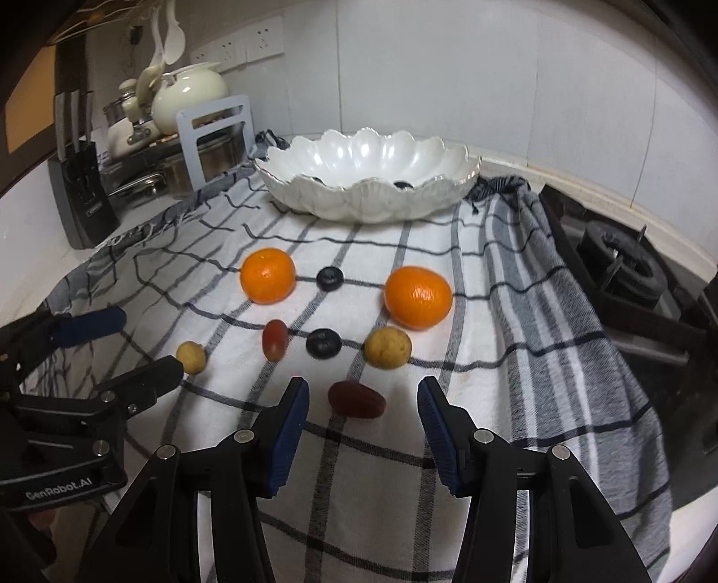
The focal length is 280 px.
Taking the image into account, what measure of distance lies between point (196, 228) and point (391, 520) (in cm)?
37.8

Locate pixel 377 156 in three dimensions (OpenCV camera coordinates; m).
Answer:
(0.023, -0.250, 0.407)

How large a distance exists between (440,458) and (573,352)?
0.447 ft

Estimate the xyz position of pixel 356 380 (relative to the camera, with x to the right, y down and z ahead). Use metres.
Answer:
(-0.004, 0.044, 0.163)

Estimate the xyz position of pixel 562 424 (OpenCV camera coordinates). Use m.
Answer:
(0.118, 0.068, 0.121)

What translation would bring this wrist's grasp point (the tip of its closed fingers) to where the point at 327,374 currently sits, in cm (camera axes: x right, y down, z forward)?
(-2.3, 0.5, 3.8)

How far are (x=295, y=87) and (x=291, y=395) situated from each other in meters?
0.542

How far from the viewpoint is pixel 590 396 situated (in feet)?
0.412

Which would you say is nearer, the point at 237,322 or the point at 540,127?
the point at 237,322

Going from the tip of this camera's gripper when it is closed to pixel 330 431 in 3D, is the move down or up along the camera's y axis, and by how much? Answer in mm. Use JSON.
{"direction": "down", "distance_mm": 31}

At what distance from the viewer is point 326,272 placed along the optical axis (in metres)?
0.218

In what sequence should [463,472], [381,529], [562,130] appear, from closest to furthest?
[463,472] → [381,529] → [562,130]

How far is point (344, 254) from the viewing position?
0.841 feet

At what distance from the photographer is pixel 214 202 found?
0.360 meters

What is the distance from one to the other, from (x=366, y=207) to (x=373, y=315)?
10.6 cm

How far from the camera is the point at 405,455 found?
0.130 metres

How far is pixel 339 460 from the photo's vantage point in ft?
0.422

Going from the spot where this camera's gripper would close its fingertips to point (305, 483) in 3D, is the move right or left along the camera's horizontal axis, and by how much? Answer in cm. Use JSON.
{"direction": "left", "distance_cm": 3.1}

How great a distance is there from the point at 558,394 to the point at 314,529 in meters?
0.160

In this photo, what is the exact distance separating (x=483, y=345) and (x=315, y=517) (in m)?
0.149

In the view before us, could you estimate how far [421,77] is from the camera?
329 millimetres

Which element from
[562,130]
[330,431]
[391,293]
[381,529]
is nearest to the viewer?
[381,529]

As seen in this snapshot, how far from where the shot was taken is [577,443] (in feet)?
0.359

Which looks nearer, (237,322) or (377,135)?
(237,322)

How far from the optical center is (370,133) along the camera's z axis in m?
0.404

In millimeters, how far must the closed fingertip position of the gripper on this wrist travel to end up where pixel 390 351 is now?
34

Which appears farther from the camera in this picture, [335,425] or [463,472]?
[335,425]
